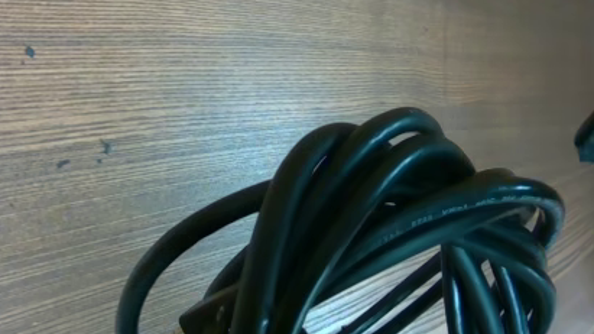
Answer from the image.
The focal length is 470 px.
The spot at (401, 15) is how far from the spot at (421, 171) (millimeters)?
~366 mm
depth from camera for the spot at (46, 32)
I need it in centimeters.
I'd say 23.3 cm.
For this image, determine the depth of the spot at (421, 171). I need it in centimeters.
Looks like 10.0 cm.
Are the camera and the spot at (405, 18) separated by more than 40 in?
No.
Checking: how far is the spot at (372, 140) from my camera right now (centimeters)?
It's 9.7 cm away.
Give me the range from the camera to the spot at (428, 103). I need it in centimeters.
46.4 cm, roughly.
